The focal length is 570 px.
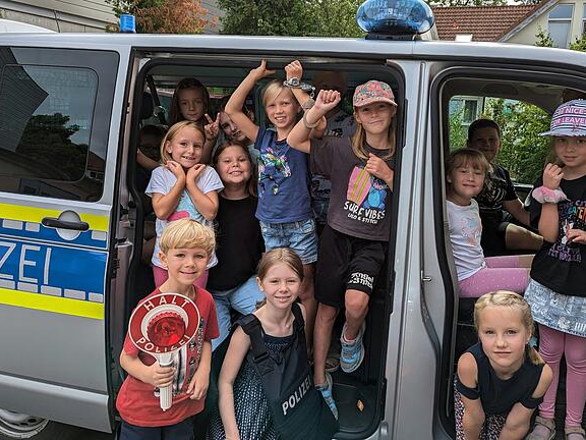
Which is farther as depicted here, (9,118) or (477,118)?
(477,118)

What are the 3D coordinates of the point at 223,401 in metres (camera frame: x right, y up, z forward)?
(-0.28, -0.72, 2.26)

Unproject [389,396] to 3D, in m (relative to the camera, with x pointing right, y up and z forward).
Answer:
(0.36, -0.66, 2.12)

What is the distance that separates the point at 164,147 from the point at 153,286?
0.65m

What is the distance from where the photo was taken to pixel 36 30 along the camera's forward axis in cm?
320

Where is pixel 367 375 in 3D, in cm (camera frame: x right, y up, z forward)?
(36, -75, 274)

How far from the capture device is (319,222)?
2925 millimetres

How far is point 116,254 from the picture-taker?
2292 millimetres

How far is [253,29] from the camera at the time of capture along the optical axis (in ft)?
50.6

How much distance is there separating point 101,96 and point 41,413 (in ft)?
4.52

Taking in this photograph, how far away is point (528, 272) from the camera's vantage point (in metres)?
2.55

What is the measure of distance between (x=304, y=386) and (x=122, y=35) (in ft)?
5.41

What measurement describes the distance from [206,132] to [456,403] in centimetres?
171

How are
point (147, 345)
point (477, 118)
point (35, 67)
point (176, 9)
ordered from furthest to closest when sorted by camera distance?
point (176, 9)
point (477, 118)
point (35, 67)
point (147, 345)

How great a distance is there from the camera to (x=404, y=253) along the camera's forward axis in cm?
208

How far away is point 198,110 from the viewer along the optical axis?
3104 millimetres

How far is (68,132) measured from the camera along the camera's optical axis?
94.5 inches

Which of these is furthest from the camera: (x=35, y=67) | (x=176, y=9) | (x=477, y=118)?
(x=176, y=9)

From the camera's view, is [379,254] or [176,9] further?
[176,9]

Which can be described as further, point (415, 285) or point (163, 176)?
point (163, 176)

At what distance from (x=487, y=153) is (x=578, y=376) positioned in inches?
66.2

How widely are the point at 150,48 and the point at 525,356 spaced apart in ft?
6.18

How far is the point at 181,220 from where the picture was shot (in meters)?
2.20
